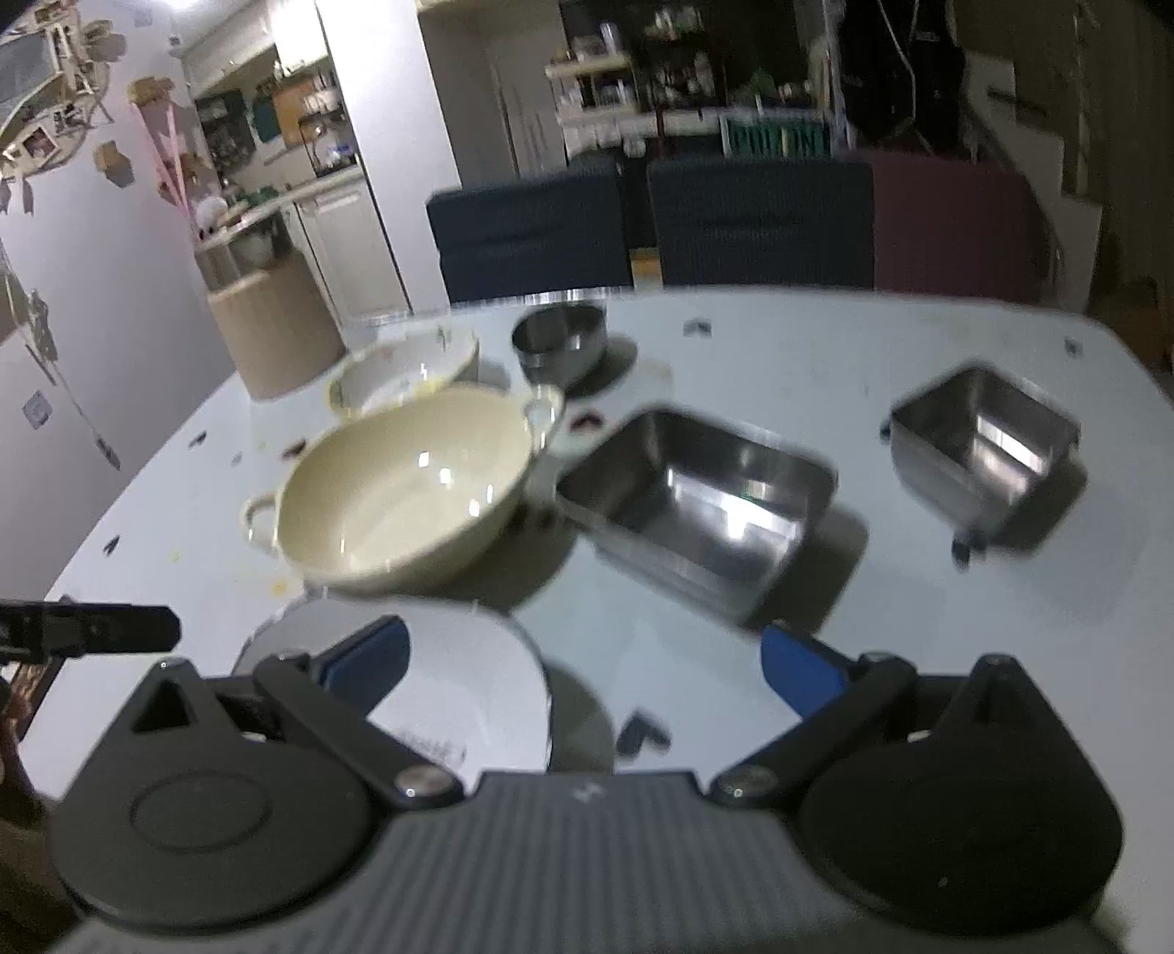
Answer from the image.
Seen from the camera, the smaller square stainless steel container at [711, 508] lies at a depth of 33.5 centimeters.
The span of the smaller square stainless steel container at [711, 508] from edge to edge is 13.3 centimeters.
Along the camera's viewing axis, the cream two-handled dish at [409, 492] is 39.3 centimeters out.
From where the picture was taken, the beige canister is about 52.6 centimeters away.
